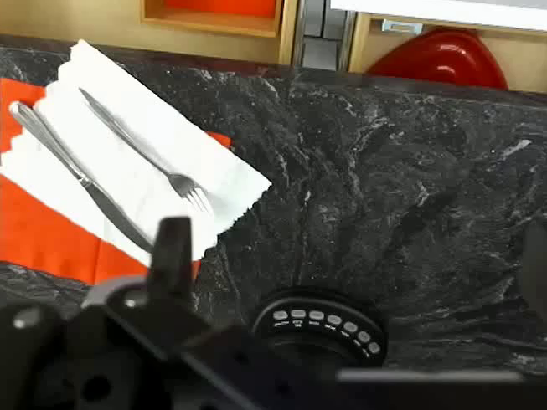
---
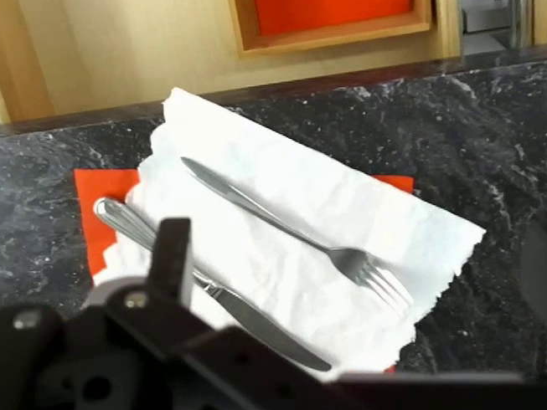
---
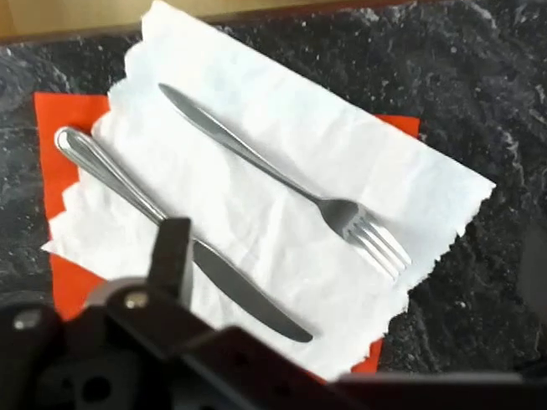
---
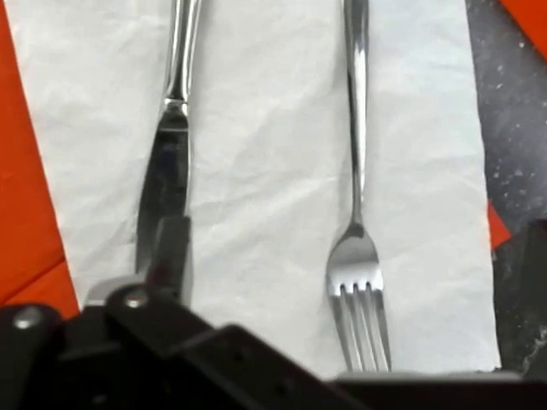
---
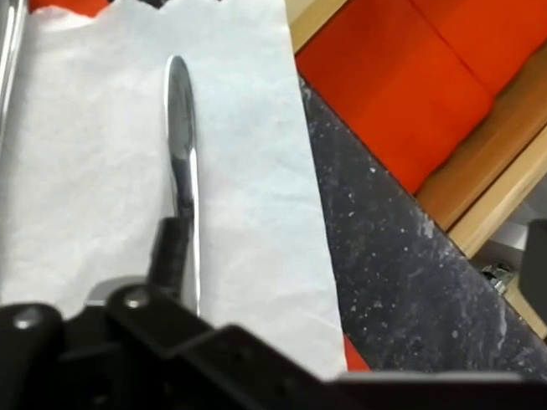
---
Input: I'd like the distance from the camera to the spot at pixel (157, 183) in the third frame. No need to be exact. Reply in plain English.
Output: The spot at pixel (157, 183) in the third frame has a depth from the camera of 410 millimeters.
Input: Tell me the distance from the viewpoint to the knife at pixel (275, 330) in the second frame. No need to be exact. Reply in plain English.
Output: The z-distance from the camera to the knife at pixel (275, 330) in the second frame is 503 millimeters.
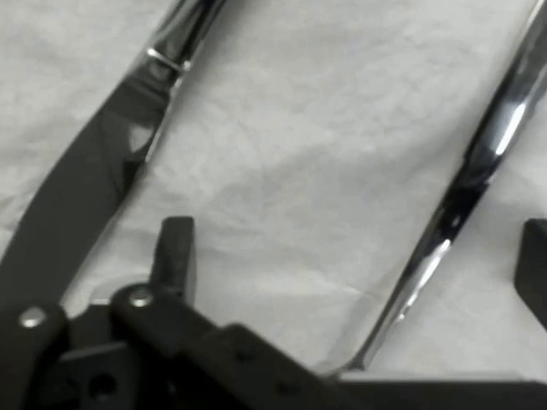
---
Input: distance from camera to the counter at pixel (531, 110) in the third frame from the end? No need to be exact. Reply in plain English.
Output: Relative to the camera, the counter at pixel (531, 110) in the third frame from the end sits at a depth of 301 millimeters.
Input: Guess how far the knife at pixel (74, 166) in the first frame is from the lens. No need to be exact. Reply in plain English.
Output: The knife at pixel (74, 166) in the first frame sits 663 millimeters from the camera.
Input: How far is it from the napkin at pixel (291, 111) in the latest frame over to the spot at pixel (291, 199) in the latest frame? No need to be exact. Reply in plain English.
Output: The distance separating the napkin at pixel (291, 111) in the latest frame and the spot at pixel (291, 199) in the latest frame is roughly 24 millimeters.
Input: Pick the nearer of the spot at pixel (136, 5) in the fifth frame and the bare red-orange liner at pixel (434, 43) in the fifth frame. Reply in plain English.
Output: The spot at pixel (136, 5) in the fifth frame and the bare red-orange liner at pixel (434, 43) in the fifth frame differ in depth, and the closer of them is the spot at pixel (136, 5) in the fifth frame.
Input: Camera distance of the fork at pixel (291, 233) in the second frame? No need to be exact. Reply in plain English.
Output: The distance between the lens and the fork at pixel (291, 233) in the second frame is 458 millimeters.
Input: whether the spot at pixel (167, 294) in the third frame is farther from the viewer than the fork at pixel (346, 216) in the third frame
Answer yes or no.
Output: No
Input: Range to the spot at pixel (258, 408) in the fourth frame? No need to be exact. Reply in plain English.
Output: In camera coordinates, the spot at pixel (258, 408) in the fourth frame has a depth of 82 millimeters.
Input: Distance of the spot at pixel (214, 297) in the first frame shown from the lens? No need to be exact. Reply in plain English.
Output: The distance from the camera to the spot at pixel (214, 297) in the first frame shown is 750 millimeters.
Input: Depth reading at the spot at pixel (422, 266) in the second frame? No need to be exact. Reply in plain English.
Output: The spot at pixel (422, 266) in the second frame lies at roughly 463 millimeters from the camera.
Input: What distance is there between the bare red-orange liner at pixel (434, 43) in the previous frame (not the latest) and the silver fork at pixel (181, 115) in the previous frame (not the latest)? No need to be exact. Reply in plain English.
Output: As the crow flies, the bare red-orange liner at pixel (434, 43) in the previous frame (not the latest) to the silver fork at pixel (181, 115) in the previous frame (not the latest) is 252 millimeters.
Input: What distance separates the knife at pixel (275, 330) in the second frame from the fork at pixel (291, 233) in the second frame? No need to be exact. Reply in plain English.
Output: The fork at pixel (291, 233) in the second frame lies at a distance from the knife at pixel (275, 330) in the second frame of about 93 millimeters.
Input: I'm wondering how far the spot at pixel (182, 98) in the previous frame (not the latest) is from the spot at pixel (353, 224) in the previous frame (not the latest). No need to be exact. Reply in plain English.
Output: The distance from the spot at pixel (353, 224) in the previous frame (not the latest) to the spot at pixel (182, 98) in the previous frame (not the latest) is 94 millimeters.
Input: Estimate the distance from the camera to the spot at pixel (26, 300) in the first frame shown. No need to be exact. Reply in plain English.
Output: The spot at pixel (26, 300) in the first frame shown lies at roughly 791 millimeters from the camera.
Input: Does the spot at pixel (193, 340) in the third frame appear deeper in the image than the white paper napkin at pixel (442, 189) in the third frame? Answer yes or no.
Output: No
